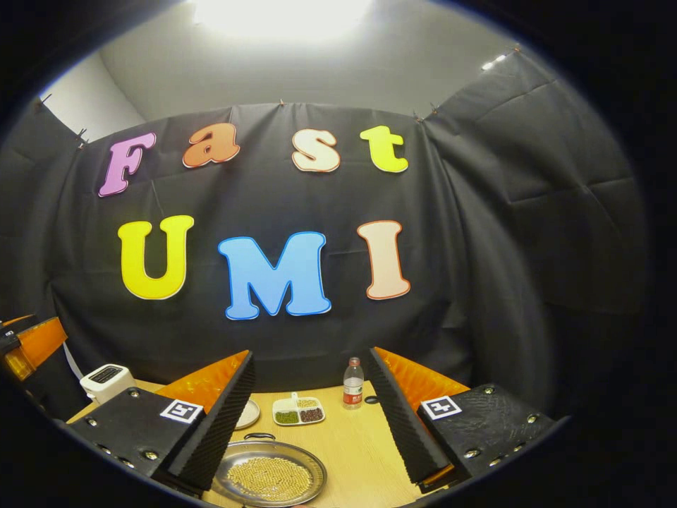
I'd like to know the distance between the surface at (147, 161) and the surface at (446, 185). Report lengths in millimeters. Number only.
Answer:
1255
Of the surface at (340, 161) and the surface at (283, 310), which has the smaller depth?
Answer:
surface at (283, 310)
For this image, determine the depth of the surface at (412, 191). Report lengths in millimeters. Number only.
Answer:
877
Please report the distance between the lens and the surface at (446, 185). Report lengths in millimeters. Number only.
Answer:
875
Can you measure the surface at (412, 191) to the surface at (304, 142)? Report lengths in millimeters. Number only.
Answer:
494
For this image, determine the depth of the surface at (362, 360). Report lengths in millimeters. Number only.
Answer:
740
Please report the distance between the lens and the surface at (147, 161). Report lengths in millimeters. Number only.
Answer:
574
